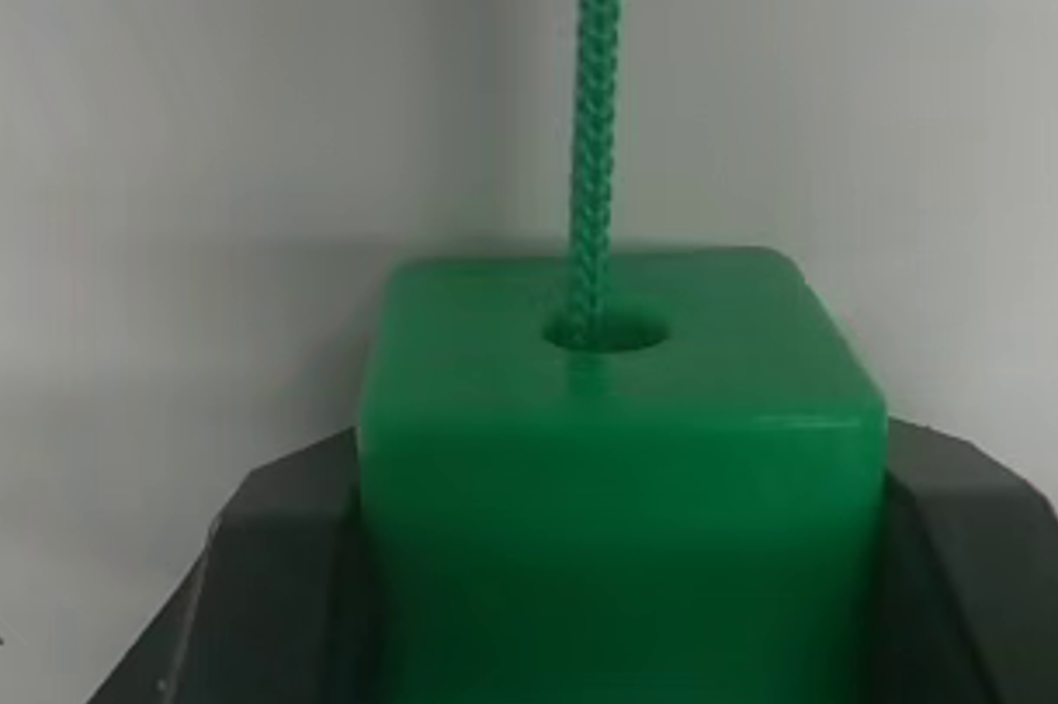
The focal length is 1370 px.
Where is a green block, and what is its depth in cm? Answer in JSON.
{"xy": [622, 539], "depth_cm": 7.4}
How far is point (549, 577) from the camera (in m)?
0.075
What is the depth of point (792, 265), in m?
0.091
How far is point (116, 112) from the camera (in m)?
0.091
